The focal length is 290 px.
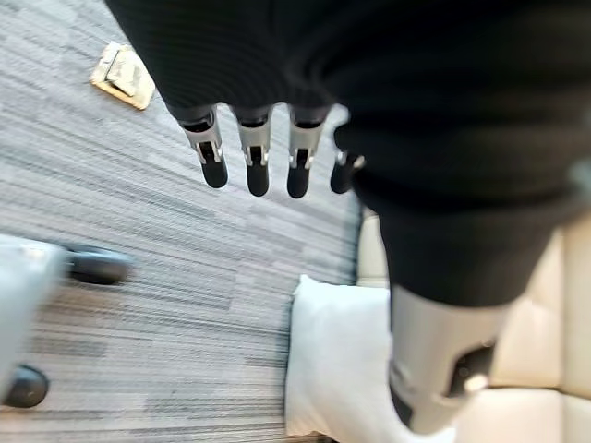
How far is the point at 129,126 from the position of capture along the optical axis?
1.910ft

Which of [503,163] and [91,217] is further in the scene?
[91,217]

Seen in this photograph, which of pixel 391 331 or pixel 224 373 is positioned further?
pixel 224 373

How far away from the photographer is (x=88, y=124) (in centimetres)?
54.4

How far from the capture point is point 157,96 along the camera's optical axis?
0.614 metres

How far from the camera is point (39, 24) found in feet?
1.669

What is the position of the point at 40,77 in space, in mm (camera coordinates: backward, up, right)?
(-507, 285, -464)

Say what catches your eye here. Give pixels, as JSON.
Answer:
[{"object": "white cushion", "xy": [337, 365]}]

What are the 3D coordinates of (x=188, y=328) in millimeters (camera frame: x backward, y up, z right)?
(-625, -193, -244)

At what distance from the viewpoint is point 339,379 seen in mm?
626

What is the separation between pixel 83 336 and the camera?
52.2cm

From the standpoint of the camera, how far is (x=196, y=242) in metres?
0.646

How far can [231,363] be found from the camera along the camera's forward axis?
0.674 meters

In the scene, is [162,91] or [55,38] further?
[55,38]

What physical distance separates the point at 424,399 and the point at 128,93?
717 mm

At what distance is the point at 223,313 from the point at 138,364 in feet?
0.611

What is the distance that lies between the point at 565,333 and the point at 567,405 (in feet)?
0.697

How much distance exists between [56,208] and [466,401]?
2.135 feet
